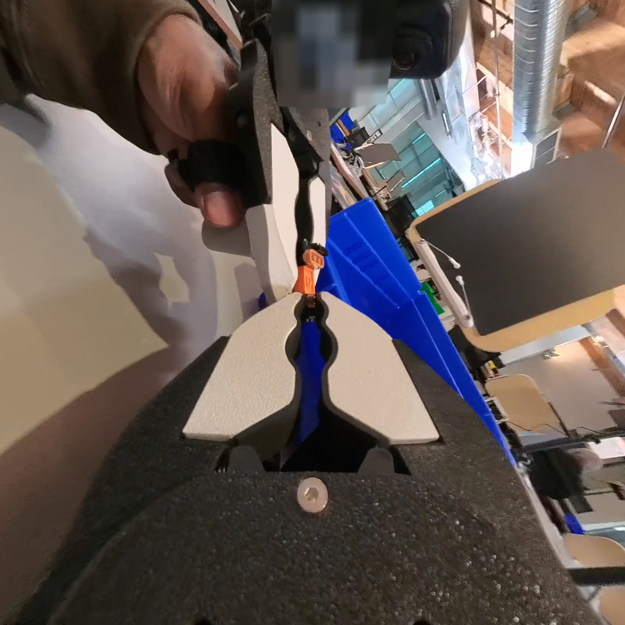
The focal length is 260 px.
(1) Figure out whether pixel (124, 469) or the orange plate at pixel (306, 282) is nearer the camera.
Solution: The closer one is pixel (124, 469).
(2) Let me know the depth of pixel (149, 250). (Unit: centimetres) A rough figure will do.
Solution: Somewhere near 21 centimetres.
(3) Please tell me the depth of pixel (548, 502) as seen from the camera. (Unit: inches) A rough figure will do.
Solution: Around 113 inches.
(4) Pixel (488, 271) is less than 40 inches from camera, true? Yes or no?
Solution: Yes
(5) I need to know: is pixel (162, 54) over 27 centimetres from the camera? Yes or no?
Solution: No
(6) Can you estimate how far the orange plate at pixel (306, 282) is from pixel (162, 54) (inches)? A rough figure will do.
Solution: I'd say 5 inches.
